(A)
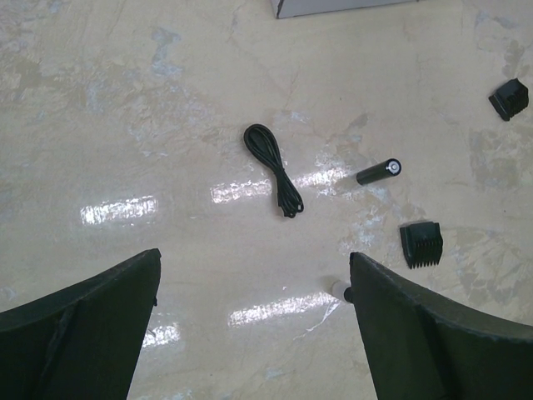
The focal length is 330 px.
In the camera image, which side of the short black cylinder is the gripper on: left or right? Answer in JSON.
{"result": "left"}
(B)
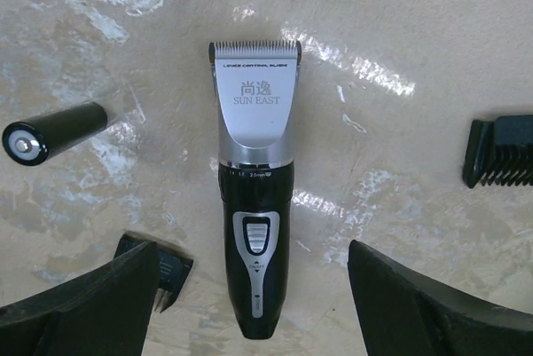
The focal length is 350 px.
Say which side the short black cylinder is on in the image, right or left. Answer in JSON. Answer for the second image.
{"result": "left"}
